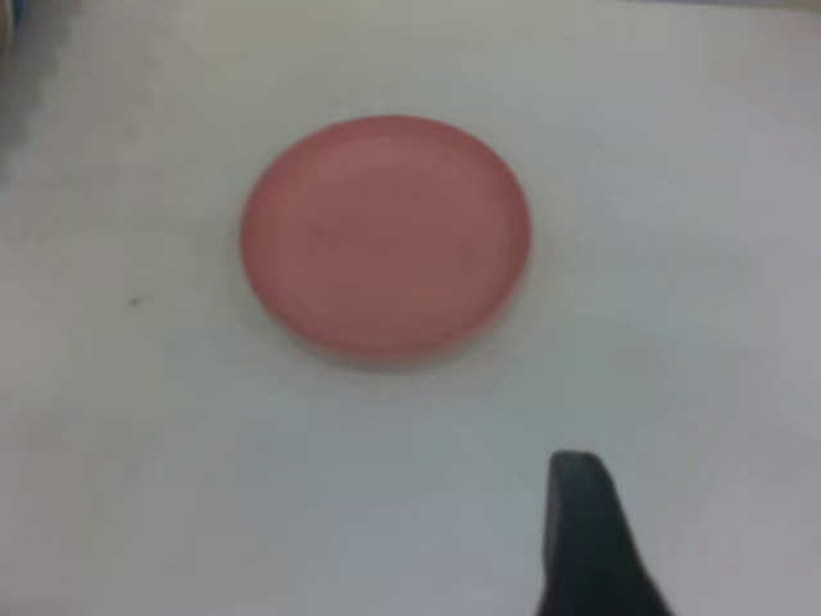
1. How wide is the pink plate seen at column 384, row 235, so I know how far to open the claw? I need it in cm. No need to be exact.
20 cm
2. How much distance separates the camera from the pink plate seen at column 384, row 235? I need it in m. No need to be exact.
0.56 m
